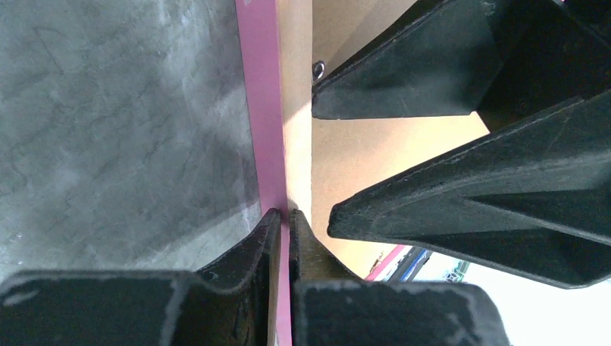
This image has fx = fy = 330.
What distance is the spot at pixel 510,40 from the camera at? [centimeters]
12.4cm
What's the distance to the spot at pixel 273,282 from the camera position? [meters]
0.097m
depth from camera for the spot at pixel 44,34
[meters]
0.074m
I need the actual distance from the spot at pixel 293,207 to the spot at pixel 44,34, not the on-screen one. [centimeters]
10.0cm
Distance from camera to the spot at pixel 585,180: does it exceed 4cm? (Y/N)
Y
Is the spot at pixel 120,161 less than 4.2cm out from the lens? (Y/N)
N
